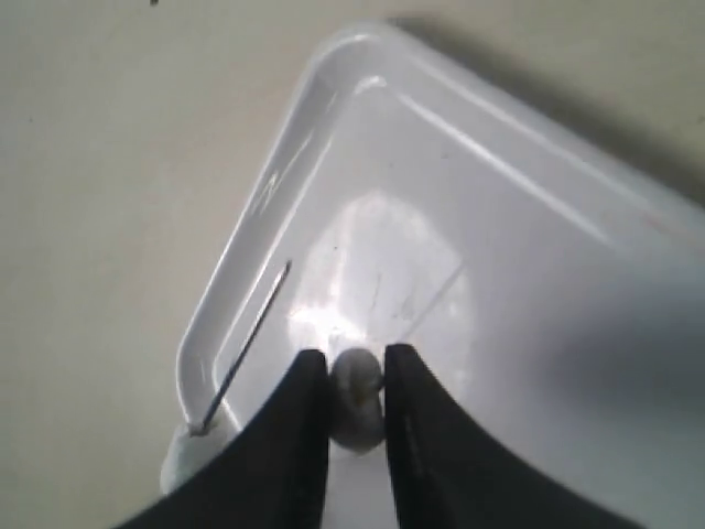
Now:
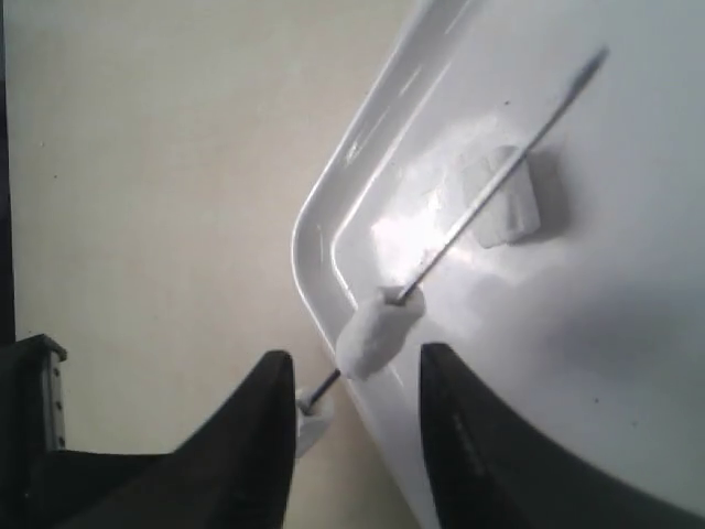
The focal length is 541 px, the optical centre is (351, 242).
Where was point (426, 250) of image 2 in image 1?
hidden
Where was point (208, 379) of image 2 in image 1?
[110, 508]
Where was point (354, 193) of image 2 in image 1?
[228, 320]
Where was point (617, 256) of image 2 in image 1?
hidden
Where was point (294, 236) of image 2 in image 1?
[178, 362]
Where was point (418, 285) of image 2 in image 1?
hidden
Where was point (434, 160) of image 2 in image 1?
[288, 291]
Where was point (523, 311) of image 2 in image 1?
hidden
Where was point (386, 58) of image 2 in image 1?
[243, 204]
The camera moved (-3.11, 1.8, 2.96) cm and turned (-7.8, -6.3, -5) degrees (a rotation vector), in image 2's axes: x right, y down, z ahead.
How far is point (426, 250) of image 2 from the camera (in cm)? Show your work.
Match in image 1: hidden, so can't triangulate
Depth by eye ~ 19.8 cm
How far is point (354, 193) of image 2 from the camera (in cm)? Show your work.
Match in image 1: (228, 320)
Lens distortion: small
With the camera's turn undone = (228, 320) rotated by (7.8, 6.3, 5) degrees = (287, 237)
Disparity in x = 287 - 354 = -67 px
Pixels from centre = 287 - 351 = -64 px
Depth = (focal length * move right - pixels from centre * move ahead) / disparity = (541 * (-3.11) - (-64) * 2.96) / (-67) = (-1682.51 - (-189.44)) / (-67) = -1493.07 / (-67) = 22.3 cm
